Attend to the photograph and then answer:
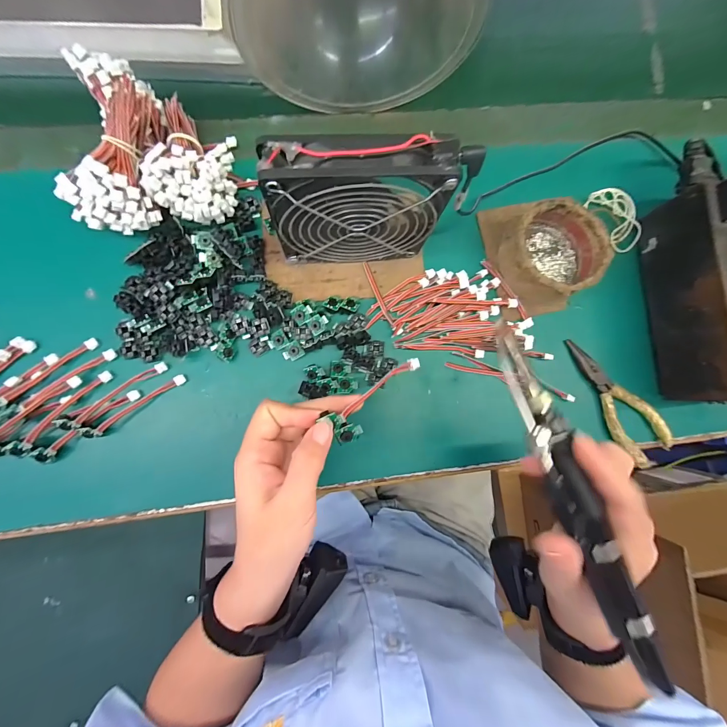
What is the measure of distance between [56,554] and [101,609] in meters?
0.114

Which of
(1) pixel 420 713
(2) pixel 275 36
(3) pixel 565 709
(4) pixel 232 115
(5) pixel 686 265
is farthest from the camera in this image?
(4) pixel 232 115

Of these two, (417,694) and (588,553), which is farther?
(417,694)

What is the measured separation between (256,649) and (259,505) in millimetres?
112

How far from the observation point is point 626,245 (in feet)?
1.105

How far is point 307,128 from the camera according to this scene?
327mm

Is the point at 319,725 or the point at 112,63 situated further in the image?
the point at 112,63

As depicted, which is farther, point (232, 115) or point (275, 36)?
point (232, 115)

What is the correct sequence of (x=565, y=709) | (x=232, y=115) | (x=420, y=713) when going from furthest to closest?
(x=232, y=115)
(x=565, y=709)
(x=420, y=713)

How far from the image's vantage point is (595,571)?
18.1 cm

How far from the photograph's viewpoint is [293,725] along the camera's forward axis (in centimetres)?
20.0

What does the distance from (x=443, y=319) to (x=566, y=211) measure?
145 mm

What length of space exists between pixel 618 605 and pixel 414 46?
412 millimetres

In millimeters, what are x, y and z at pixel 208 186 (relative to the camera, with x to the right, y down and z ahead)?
(-124, -141, 268)

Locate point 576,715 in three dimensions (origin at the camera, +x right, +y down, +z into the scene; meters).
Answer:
(0.142, 0.236, 0.225)

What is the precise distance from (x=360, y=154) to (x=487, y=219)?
0.601 ft

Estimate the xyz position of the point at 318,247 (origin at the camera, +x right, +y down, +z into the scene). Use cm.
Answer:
(-3.6, -9.4, 27.2)

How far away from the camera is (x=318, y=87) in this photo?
0.298 meters

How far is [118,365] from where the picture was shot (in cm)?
28.4

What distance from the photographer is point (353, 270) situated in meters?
0.308

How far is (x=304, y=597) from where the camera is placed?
10.01 inches

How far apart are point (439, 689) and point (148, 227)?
0.398m

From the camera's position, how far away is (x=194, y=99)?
30.3 cm
